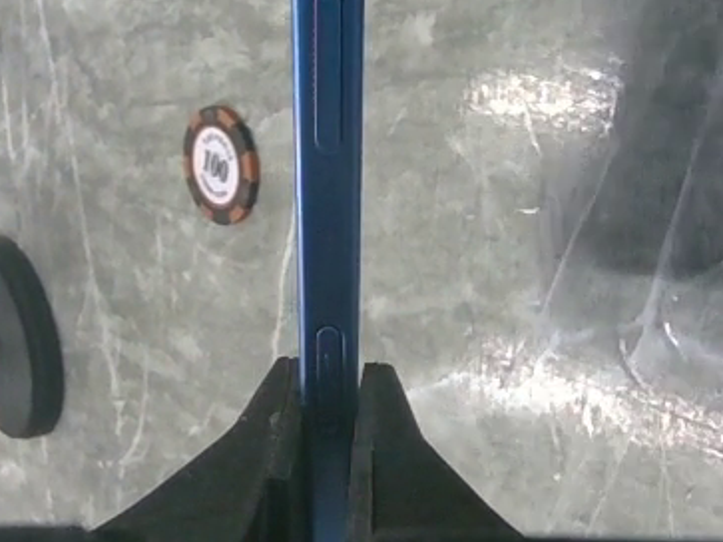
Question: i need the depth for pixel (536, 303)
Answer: About 207 millimeters.

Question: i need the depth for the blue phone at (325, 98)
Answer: About 94 millimeters.

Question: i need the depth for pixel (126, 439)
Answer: About 394 millimeters.

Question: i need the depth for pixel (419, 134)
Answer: About 225 millimeters.

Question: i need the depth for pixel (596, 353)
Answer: About 198 millimeters.

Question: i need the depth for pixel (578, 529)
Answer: About 212 millimeters.

